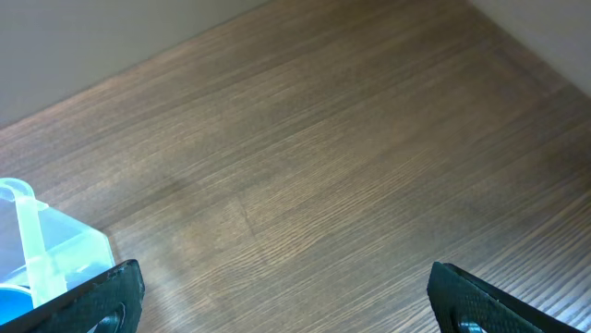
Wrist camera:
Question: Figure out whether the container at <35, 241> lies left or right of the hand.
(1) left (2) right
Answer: (1)

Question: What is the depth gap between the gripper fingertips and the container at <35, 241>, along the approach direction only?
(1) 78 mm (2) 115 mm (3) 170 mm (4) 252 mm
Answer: (2)

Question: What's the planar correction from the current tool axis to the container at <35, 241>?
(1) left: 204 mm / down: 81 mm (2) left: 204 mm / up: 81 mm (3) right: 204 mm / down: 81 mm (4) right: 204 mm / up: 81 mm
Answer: (1)

